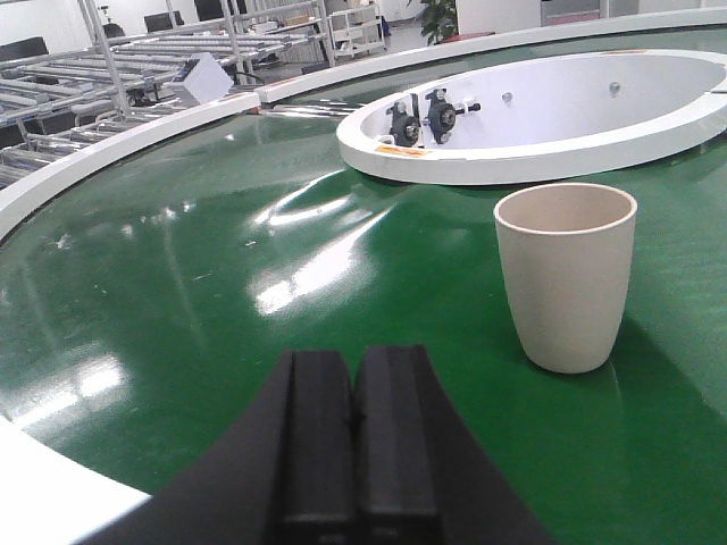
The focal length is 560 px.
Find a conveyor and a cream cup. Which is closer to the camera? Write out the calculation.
Conveyor: pixel (228, 261), depth: about 59.2 cm
Cream cup: pixel (565, 278), depth: about 30.7 cm
Compare the depths: 30.7 < 59.2
Answer: cream cup
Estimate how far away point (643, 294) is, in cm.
40.7
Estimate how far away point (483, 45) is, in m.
1.591
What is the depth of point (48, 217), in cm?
85.0
